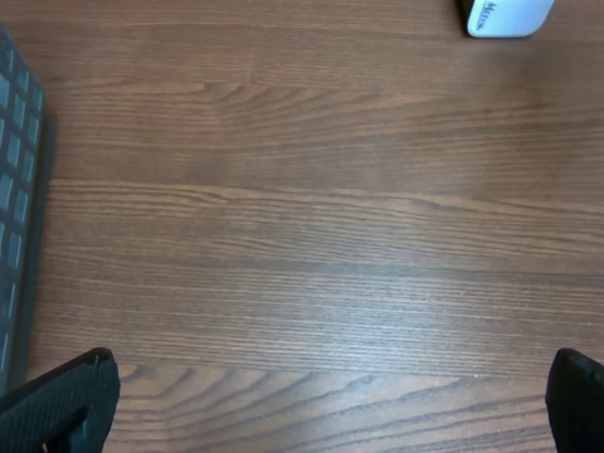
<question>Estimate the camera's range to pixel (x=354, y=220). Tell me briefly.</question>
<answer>Close to 37.2 cm.</answer>
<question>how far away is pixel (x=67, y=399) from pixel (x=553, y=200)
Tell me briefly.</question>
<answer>Just about 41.6 cm.</answer>
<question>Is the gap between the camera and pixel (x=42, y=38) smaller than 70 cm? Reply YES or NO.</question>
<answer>YES</answer>
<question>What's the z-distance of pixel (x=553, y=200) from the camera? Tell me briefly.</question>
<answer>Depth: 37.7 cm.</answer>
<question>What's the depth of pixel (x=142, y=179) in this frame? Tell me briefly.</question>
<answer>39.4 cm.</answer>
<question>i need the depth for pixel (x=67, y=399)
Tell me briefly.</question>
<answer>It's roughly 8.0 cm from the lens.</answer>
